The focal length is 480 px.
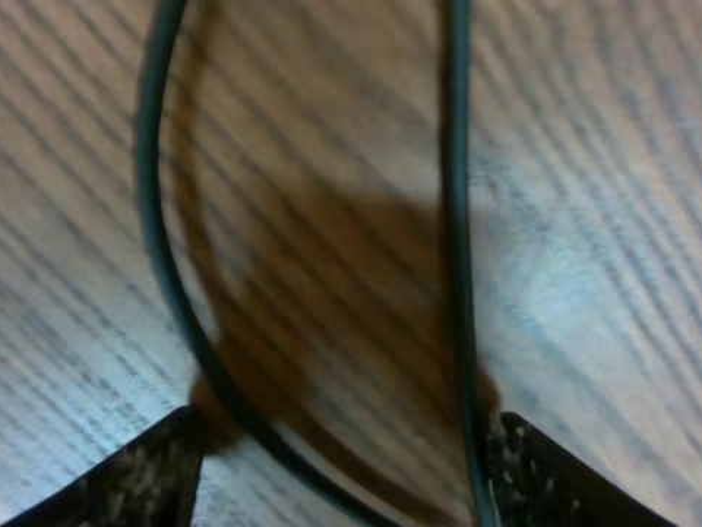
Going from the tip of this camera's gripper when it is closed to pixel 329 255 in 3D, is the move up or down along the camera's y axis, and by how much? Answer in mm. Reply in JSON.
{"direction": "up", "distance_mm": 35}

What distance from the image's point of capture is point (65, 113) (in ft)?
0.28

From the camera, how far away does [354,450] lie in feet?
0.33

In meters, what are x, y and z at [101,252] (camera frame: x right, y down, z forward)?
(-0.047, -0.002, 0.090)

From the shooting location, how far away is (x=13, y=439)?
99mm

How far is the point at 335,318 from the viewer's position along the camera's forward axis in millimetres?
93

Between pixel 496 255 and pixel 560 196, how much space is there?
16mm

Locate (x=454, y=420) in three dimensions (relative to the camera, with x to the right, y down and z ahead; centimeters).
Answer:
(2.1, 3.3, 9.8)

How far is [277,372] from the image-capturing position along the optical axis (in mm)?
95

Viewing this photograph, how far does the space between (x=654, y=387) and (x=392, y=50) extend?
86 millimetres

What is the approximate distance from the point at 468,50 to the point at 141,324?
0.08 meters

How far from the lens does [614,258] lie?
0.301 feet

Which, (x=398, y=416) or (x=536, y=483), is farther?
(x=398, y=416)

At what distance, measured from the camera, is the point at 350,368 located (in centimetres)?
9.5

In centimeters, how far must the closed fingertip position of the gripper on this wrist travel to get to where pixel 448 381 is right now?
2.3

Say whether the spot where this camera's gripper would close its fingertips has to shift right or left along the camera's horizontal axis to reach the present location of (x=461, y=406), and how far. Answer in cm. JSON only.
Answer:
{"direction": "right", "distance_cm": 2.4}

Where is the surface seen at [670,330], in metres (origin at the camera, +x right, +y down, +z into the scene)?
(0.065, 0.013, 0.096)

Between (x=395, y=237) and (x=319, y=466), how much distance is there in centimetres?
5.2

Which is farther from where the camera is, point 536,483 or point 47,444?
point 47,444

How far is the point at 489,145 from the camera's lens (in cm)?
8.7

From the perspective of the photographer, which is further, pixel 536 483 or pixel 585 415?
pixel 585 415

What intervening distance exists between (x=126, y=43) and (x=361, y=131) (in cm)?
4.3

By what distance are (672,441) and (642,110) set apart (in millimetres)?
70

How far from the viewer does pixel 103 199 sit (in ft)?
0.29

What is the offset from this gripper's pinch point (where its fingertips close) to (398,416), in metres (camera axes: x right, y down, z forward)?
(0.011, -0.002, 0.003)
